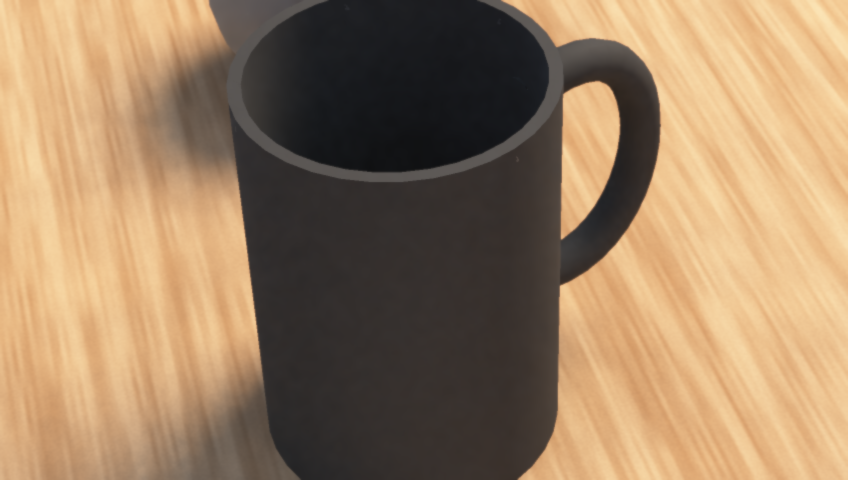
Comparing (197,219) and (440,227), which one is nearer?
(440,227)

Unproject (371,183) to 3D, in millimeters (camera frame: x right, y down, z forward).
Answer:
(-10, -11, 378)

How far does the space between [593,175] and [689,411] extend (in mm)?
92

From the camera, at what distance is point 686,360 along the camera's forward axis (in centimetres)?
47.7

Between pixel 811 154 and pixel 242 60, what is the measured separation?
0.638 feet

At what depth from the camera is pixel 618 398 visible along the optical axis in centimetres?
46.8

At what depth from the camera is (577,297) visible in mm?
496

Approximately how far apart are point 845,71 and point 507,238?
20.4 cm

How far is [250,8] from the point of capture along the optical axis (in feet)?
1.710

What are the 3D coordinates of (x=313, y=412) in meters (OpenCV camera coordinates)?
(-0.025, 0.039, 0.430)

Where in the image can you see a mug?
(419, 261)

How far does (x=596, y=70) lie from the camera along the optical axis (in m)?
0.431

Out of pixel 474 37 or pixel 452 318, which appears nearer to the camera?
pixel 452 318

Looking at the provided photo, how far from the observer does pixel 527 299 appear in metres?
0.415

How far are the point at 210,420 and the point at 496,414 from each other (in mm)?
78

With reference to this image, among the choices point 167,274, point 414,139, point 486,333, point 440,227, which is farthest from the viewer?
point 167,274

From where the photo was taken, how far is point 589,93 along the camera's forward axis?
1.841 ft

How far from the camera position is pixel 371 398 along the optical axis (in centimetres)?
41.9
